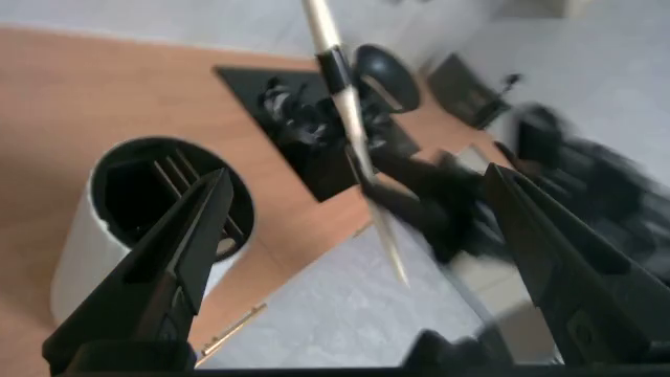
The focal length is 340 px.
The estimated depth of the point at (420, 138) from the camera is 122 cm.
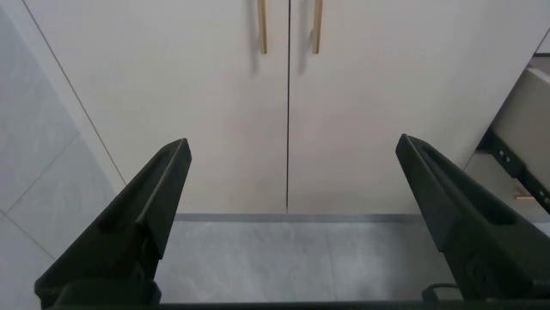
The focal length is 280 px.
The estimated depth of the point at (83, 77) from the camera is 51 cm.
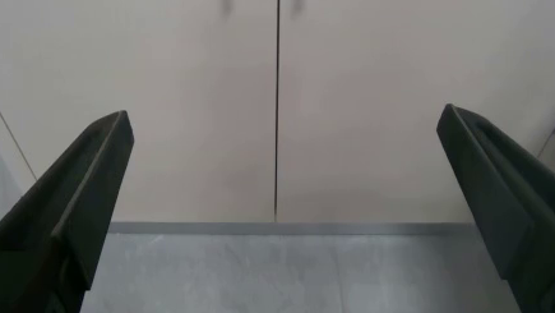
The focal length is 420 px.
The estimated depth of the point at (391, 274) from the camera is 86 cm.
